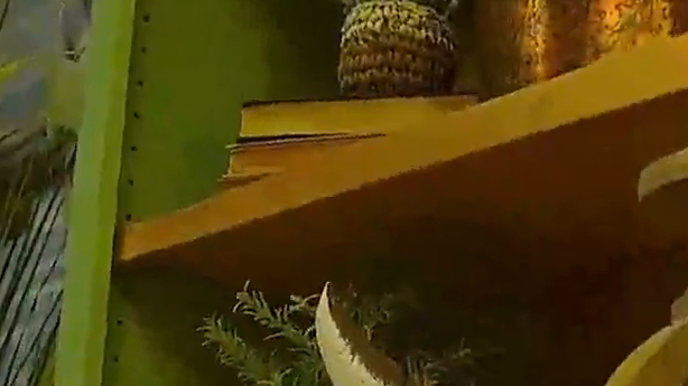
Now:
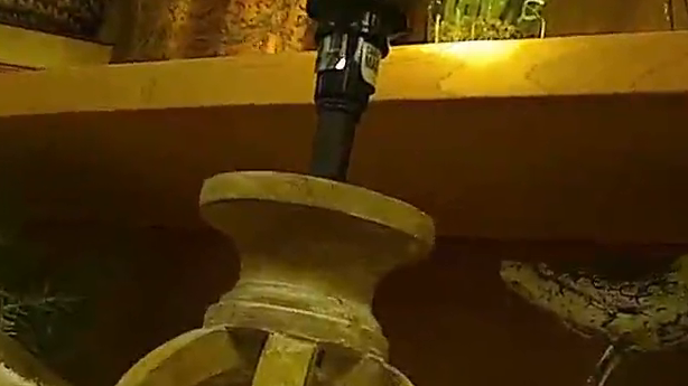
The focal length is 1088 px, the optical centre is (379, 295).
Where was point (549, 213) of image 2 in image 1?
out of view
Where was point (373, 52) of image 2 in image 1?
out of view
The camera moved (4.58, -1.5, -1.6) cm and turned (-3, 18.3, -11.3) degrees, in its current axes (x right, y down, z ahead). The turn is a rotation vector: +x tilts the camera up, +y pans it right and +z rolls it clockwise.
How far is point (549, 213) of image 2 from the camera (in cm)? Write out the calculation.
Same point in image 1: out of view, so can't triangulate
Estimated depth ≈ 64.0 cm
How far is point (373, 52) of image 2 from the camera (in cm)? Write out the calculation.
Same point in image 1: out of view, so can't triangulate
Estimated depth ≈ 45.4 cm
